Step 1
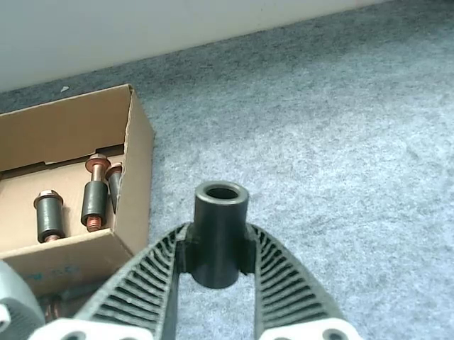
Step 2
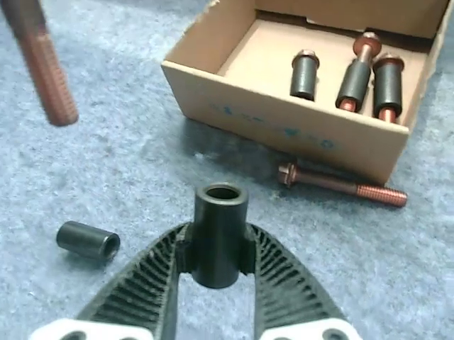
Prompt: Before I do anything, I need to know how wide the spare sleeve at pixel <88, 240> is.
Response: roughly 1.8 cm

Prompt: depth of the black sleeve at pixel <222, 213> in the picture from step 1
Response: roughly 10.3 cm

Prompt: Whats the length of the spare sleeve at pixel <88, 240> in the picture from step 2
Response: roughly 3.8 cm

